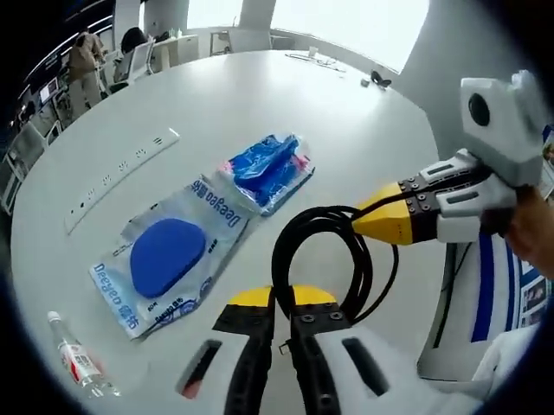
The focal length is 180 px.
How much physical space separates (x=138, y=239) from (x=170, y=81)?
593 mm

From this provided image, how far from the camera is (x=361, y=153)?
0.364m

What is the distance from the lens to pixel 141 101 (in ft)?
1.151

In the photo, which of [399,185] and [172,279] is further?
[172,279]

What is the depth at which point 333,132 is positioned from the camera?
0.384 m

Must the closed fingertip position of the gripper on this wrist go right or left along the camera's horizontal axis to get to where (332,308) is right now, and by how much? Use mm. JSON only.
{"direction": "right", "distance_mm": 27}

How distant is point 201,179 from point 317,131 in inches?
10.53

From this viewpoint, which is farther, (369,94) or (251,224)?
(369,94)

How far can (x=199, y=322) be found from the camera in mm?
151

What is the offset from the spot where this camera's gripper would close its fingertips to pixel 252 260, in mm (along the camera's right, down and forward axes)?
(-32, 12, 77)

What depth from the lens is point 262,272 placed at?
19.6cm

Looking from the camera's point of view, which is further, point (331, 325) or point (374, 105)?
point (374, 105)

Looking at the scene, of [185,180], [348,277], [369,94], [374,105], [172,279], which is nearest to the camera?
[172,279]

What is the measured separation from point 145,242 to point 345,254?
0.835 ft

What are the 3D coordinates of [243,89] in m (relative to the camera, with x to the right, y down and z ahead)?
(-0.110, -0.335, 0.438)

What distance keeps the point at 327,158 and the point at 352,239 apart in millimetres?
215

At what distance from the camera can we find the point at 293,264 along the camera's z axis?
0.684 ft

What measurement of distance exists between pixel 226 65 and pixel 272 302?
848mm

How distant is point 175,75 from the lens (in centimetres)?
47.5

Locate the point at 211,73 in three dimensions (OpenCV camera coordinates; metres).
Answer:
(-0.256, -0.482, 0.498)

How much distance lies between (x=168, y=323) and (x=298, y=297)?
0.539 feet

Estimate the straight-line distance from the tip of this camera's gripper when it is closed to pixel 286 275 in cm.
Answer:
0.6

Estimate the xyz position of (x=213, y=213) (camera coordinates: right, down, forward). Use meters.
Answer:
(-0.082, 0.008, 0.206)

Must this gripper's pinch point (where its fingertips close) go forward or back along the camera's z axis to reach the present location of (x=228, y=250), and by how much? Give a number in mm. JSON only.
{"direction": "forward", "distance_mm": 62}

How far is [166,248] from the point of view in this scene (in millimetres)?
174

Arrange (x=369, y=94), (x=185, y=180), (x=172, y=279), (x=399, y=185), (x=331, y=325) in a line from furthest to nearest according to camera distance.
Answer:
(x=369, y=94), (x=185, y=180), (x=172, y=279), (x=399, y=185), (x=331, y=325)

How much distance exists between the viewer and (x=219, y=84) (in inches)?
17.44
